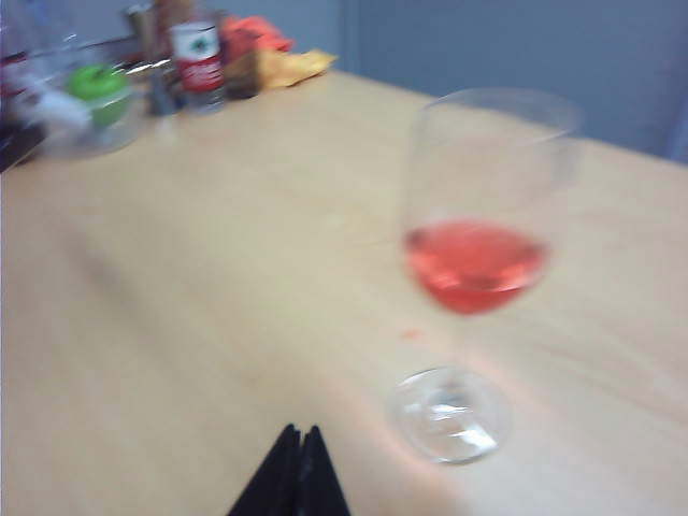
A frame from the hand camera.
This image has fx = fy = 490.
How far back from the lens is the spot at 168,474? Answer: ~0.298m
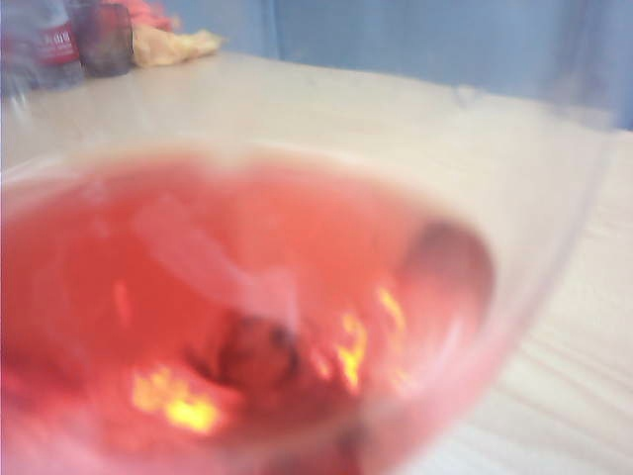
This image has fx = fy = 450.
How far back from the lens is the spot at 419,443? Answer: ~0.174m
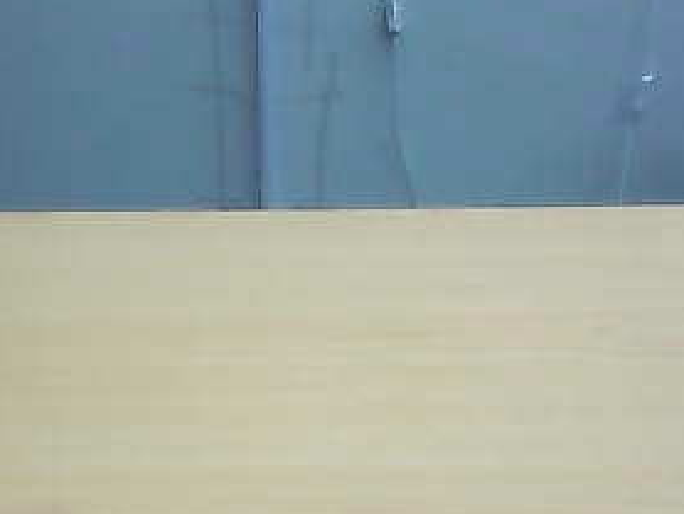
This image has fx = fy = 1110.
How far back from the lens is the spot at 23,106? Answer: ~1.844m
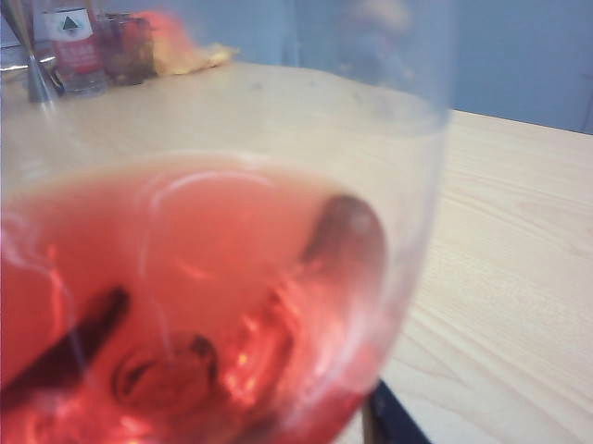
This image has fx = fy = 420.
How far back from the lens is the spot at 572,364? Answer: ~0.191m
